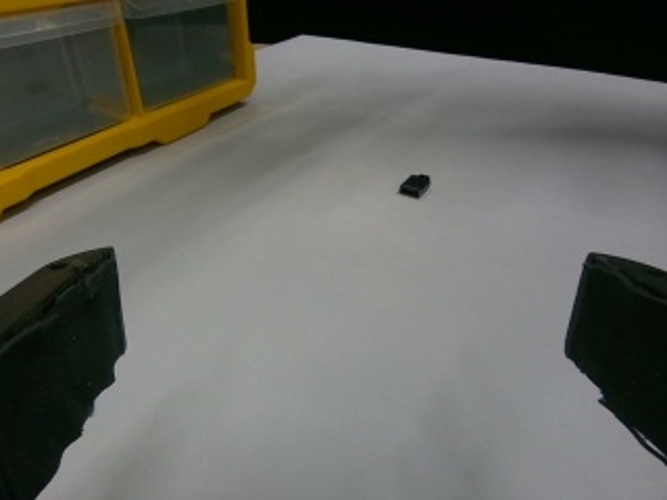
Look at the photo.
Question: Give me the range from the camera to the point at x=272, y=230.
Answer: ~263 mm

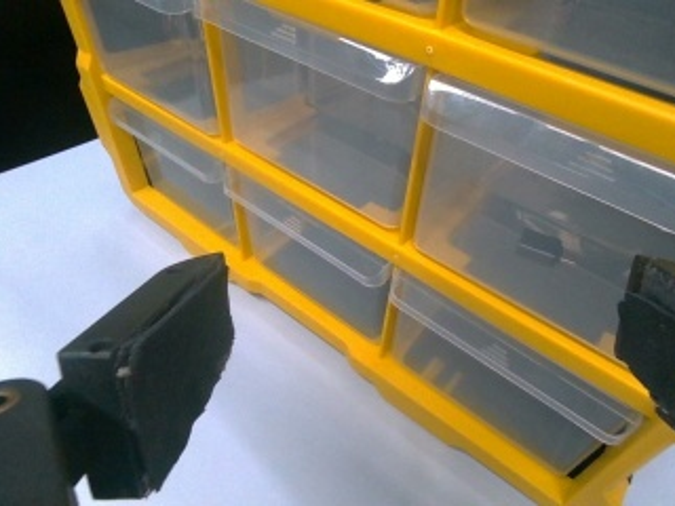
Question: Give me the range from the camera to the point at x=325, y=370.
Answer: ~295 mm

